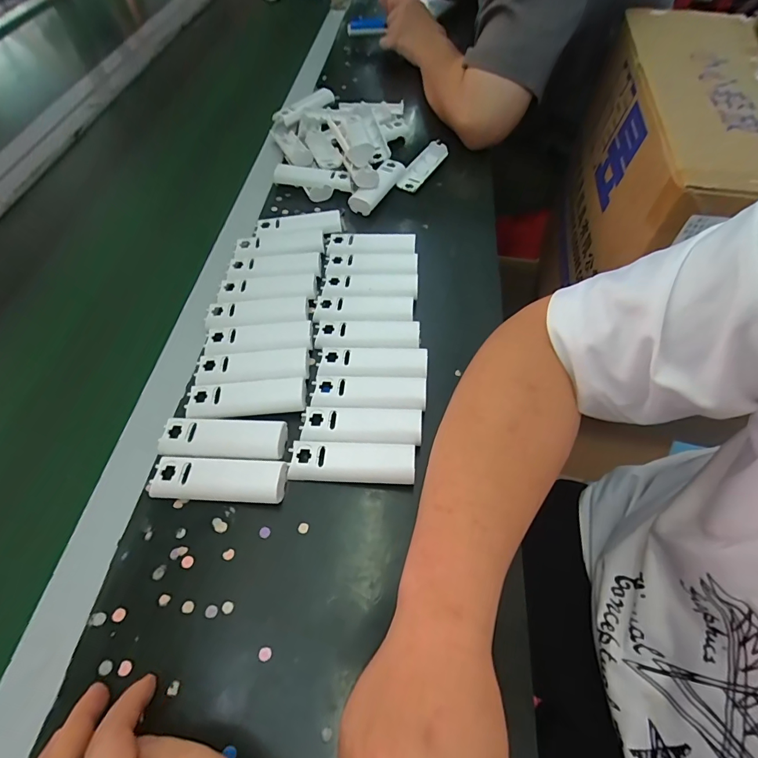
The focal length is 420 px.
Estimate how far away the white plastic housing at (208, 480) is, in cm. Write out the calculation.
Endpoints: (152, 478), (286, 483)
Physical size: about 10.7 cm
Apparent size = sqrt((286 - 152)^2 + (483 - 478)^2) = 134 px
Distance = focal length * physical size / apparent size = 420 * 10.7 / 134 = 33.5 cm
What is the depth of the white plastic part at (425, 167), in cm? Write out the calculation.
Endpoints: (443, 143), (401, 190)
Physical size: about 8.8 cm
Apparent size = sqrt((443 - 401)^2 + (190 - 143)^2) = 63 px
Distance = focal length * physical size / apparent size = 420 * 8.8 / 63 = 58.7 cm
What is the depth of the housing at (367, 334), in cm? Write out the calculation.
Endpoints: (316, 334), (420, 333)
Physical size: about 10.2 cm
Apparent size = sqrt((420 - 316)^2 + (334 - 333)^2) = 104 px
Distance = focal length * physical size / apparent size = 420 * 10.2 / 104 = 41.2 cm
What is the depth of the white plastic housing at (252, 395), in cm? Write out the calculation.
Endpoints: (185, 405), (306, 394)
Physical size: about 10.8 cm
Apparent size = sqrt((306 - 185)^2 + (405 - 394)^2) = 121 px
Distance = focal length * physical size / apparent size = 420 * 10.8 / 121 = 37.5 cm
